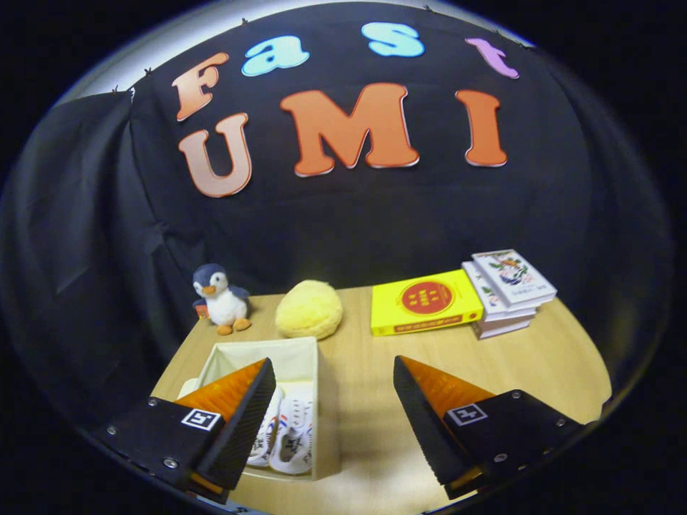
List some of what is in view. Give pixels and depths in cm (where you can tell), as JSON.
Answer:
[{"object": "open storage box", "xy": [302, 357], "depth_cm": 34.5}, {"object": "wooden table", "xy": [531, 364]}]

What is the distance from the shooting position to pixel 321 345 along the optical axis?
50.2 centimetres

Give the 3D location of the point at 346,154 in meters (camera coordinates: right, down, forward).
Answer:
(0.012, -0.328, 0.593)

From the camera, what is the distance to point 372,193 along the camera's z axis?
2.115ft

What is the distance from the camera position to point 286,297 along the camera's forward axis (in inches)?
20.41

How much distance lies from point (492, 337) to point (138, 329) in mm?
1241

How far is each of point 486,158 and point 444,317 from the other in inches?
20.92

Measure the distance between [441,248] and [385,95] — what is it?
54.9 centimetres

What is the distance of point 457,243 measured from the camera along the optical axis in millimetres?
678

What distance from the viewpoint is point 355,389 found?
37.8 cm

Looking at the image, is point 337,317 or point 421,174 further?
point 421,174

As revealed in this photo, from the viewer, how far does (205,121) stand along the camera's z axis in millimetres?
559

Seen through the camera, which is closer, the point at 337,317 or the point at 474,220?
the point at 337,317

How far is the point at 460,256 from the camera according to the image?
694 millimetres

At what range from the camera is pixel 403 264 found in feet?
2.410

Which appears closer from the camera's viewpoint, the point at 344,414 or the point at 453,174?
the point at 344,414

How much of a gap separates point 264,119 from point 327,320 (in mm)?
663

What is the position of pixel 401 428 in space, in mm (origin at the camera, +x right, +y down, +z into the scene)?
(101, 321, 278)
